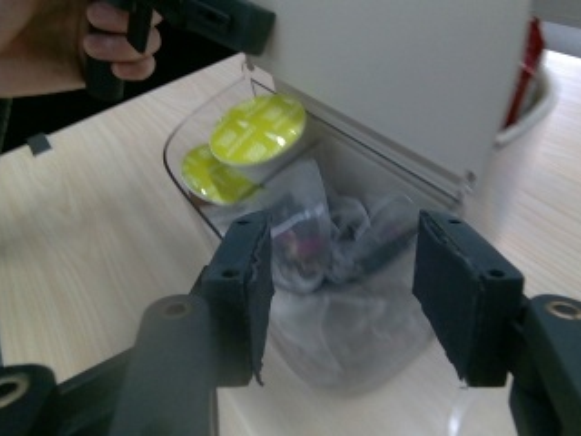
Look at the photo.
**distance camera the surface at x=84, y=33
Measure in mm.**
Somewhere near 261 millimetres.

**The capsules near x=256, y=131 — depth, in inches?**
Roughly 8.1 inches.

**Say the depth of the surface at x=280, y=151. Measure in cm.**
Depth: 19.7 centimetres.

